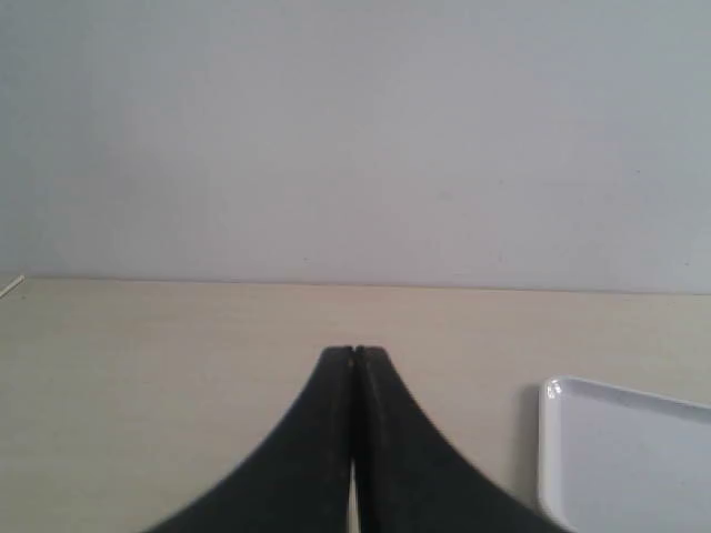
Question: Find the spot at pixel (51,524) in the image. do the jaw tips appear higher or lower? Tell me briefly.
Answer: In the image, the jaw tips appear higher than the spot at pixel (51,524).

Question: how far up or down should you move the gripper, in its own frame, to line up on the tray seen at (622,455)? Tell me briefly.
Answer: Target offset 223 millimetres down.

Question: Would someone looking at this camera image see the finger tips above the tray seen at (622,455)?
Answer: Yes.

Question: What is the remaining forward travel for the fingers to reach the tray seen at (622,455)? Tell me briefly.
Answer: 231 millimetres ahead.

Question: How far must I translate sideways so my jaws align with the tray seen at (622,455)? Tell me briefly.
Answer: Something like 200 millimetres to the right.

